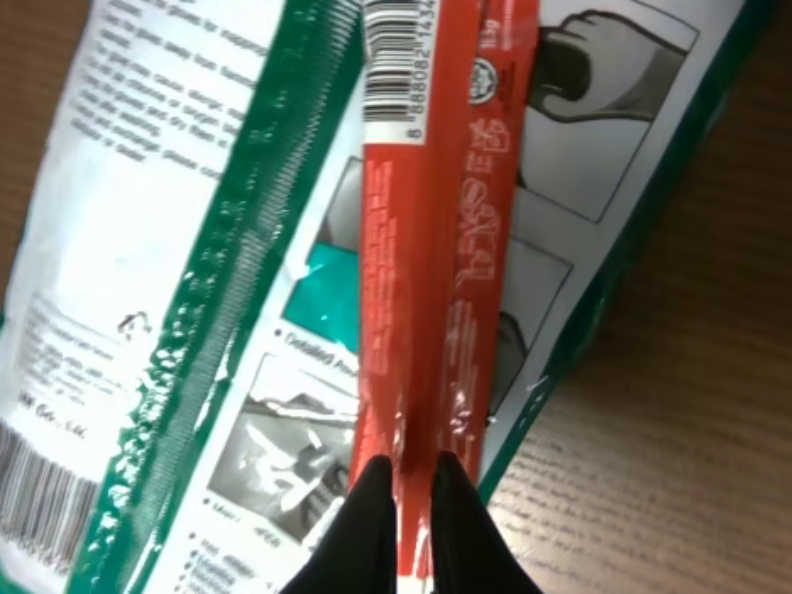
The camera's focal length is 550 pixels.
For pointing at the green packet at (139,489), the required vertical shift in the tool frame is down.
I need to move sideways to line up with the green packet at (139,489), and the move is 66 millimetres left.
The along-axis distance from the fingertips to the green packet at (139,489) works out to 30 millimetres.
